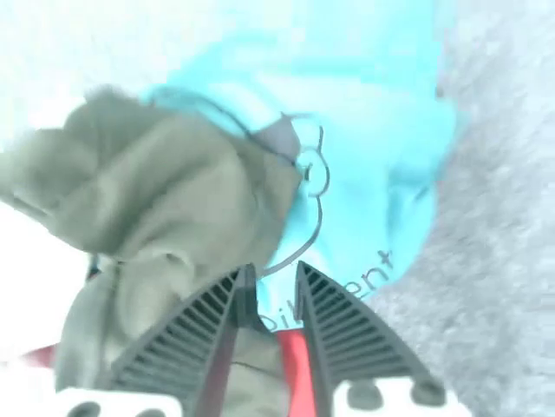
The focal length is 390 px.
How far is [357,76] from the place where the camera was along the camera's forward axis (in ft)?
0.747

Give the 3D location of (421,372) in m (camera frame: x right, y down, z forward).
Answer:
(0.031, 0.034, 0.080)

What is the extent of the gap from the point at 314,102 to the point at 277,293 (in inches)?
4.44

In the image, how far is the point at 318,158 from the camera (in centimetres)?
23.3

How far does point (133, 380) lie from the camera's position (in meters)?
0.080

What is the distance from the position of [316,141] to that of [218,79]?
0.069 meters

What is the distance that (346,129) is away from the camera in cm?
23.0

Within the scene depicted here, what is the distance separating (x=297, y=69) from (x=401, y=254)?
0.123 metres

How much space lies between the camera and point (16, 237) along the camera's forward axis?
0.787 ft

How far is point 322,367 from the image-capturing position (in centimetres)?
8.3

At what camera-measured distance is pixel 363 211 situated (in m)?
0.228

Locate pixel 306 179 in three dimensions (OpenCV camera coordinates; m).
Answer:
(0.022, -0.015, 0.234)

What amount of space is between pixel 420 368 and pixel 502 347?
208 mm

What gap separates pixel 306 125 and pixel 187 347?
0.167 metres

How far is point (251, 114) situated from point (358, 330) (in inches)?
6.49

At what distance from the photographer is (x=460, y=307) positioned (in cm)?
24.3

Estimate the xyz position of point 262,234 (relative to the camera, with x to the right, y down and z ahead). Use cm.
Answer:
(-0.4, 1.6, 21.9)

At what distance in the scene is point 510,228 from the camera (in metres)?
0.232
